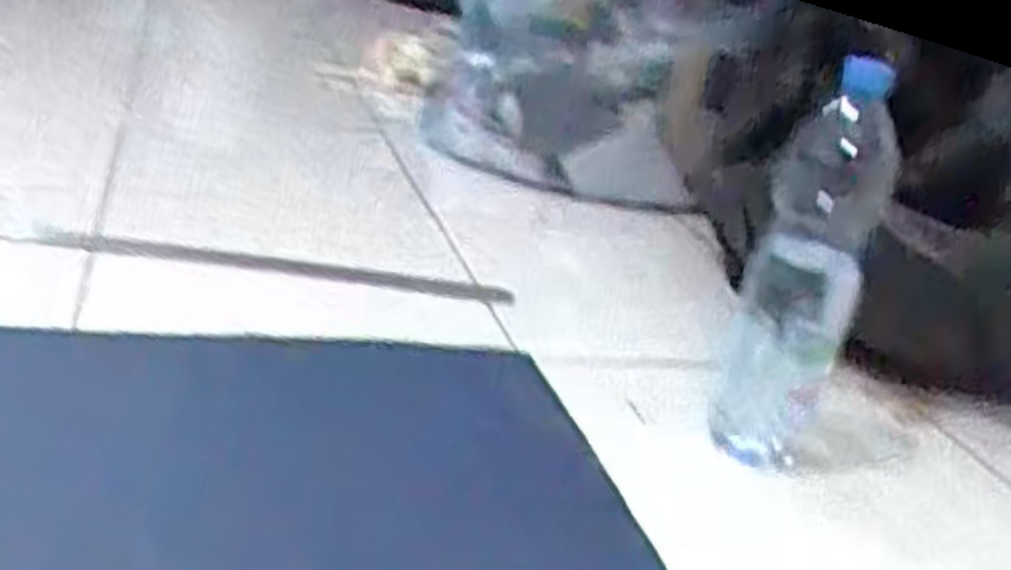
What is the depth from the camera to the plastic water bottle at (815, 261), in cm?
82.8
